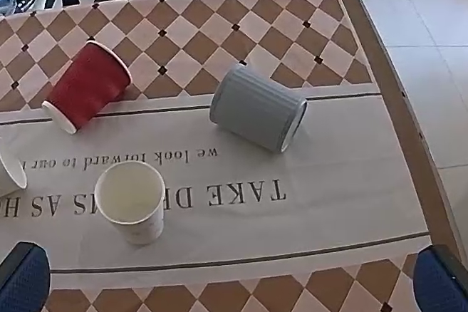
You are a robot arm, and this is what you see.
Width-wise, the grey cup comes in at eleven centimetres.
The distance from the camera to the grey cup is fifty-two centimetres.
